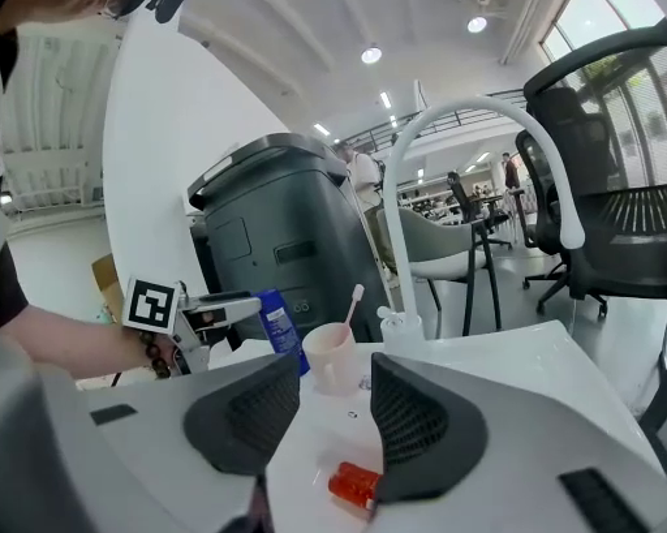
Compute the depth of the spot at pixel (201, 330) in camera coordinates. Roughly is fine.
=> 24 cm.
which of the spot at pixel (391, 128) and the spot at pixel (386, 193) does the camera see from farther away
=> The farther one is the spot at pixel (391, 128).
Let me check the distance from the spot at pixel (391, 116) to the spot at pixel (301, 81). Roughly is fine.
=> About 264 cm, straight-line.
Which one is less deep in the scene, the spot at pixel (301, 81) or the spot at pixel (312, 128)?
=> The spot at pixel (301, 81), I think.
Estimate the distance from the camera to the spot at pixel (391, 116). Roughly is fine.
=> It's 457 cm away.
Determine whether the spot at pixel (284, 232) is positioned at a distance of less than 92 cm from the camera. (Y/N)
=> Y
